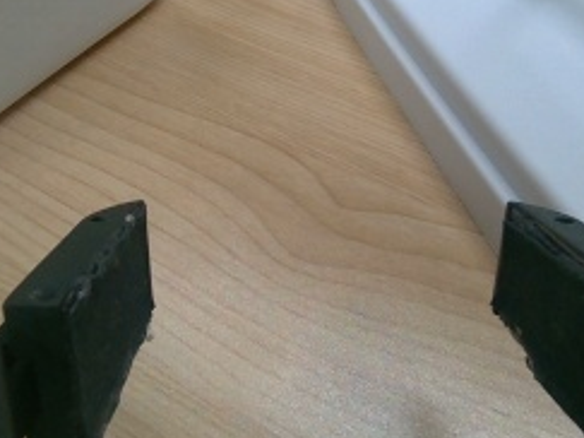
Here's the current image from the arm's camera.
From where the camera stands, is point [304, 330] or point [330, 70] closer?
=> point [304, 330]
Would you say point [577, 126] lies more than 29 centimetres from where the camera is? (yes/no)
=> no
Give me the range from the camera to point [239, 37].
=> 23.4 centimetres
How far is point [85, 415] located from point [337, 405]?
=> 8.1 centimetres
Distance of point [337, 405] from the lens?
=> 13.6 centimetres
